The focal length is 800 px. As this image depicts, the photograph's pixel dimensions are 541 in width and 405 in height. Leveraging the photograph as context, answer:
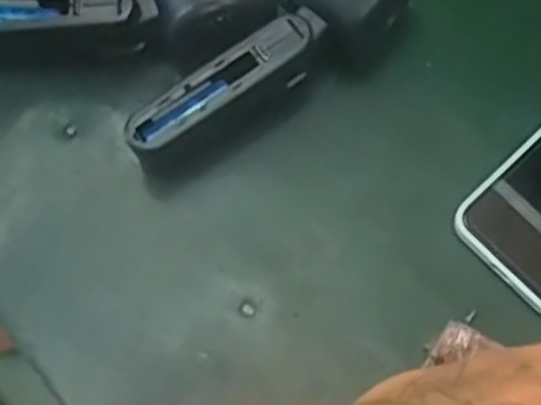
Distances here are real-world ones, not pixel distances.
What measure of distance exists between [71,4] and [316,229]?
0.528ft

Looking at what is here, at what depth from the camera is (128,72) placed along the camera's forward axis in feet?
1.391

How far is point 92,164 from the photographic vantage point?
411 mm

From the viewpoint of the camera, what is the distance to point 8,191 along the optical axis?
0.409 meters

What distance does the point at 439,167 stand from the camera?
15.95 inches

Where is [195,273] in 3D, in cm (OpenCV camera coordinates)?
(-3.7, 3.5, 39.4)

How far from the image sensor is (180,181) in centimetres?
40.8

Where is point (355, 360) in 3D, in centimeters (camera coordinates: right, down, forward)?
(4.0, 7.5, 37.5)

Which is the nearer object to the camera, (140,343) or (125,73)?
(140,343)

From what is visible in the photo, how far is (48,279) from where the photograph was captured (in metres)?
0.391

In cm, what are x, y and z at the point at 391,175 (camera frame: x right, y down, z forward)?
(6.1, -1.4, 40.4)

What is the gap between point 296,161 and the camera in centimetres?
41.2

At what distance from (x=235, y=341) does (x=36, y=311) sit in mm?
95

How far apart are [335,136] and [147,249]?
112mm

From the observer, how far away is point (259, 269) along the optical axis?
15.51 inches

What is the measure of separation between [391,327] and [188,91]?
5.86 inches

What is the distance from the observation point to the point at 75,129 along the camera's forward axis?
41.9cm

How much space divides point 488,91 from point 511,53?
0.089 ft

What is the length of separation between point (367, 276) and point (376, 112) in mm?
89

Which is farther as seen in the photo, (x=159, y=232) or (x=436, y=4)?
(x=436, y=4)
